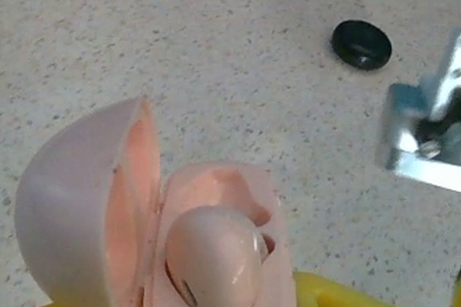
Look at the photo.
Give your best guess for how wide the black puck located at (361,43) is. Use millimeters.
I'd say 48 millimeters.
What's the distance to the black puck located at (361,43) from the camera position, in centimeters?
Depth: 42.3 centimeters.
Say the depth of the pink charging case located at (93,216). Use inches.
2.4 inches from the camera.
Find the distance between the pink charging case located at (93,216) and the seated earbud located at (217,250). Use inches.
I'd say 0.6 inches.
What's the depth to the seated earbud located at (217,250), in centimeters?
It's about 6.7 centimeters away.
